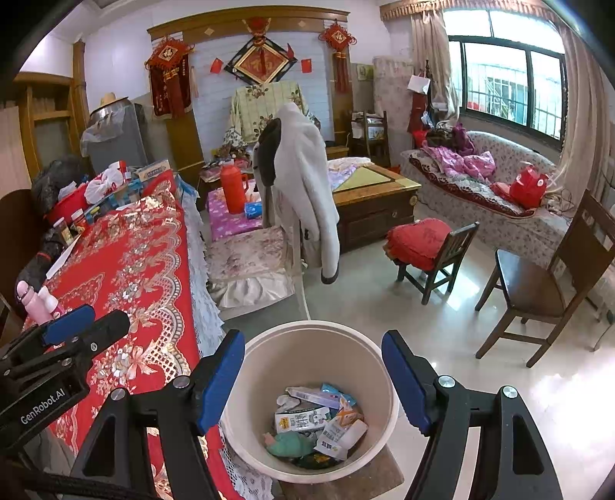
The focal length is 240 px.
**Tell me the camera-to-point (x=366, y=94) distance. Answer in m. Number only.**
2.63

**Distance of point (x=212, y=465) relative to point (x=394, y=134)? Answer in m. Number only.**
3.47

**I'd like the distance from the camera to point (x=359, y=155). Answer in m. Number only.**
2.88

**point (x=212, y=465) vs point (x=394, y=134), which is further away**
point (x=394, y=134)

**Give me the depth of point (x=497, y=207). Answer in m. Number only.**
1.39

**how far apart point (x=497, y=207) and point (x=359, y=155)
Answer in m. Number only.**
2.01

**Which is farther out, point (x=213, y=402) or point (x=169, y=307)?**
point (x=169, y=307)

